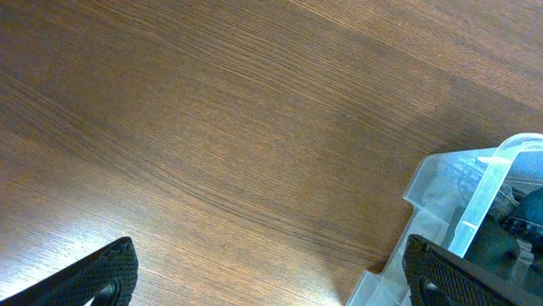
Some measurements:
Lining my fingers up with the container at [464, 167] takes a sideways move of 0.189 metres right.
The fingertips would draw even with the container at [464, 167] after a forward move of 0.164 metres.
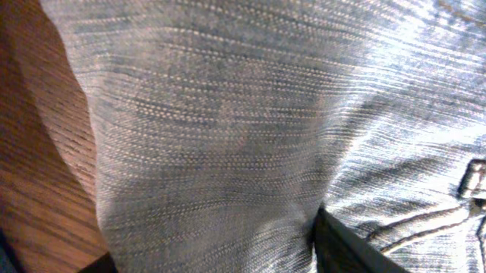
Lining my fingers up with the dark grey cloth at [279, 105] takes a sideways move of 0.012 metres right.
